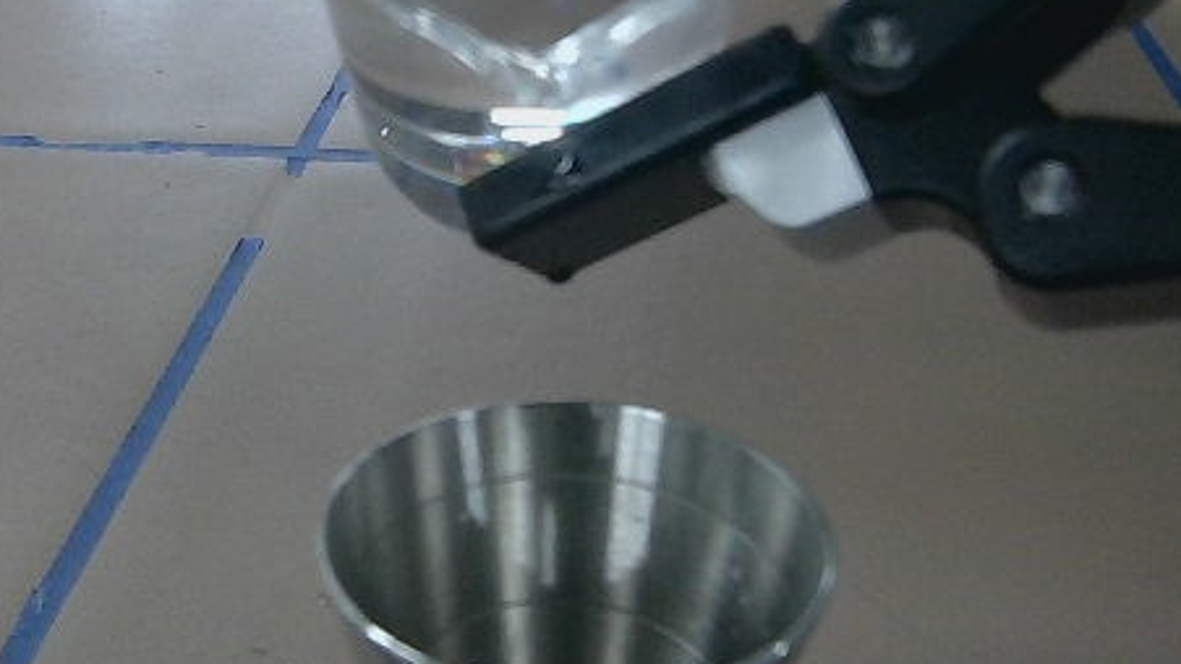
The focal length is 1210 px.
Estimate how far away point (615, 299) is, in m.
0.45
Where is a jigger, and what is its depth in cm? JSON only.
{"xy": [581, 597], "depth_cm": 19.2}
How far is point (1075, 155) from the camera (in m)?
0.10
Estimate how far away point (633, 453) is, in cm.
18.4
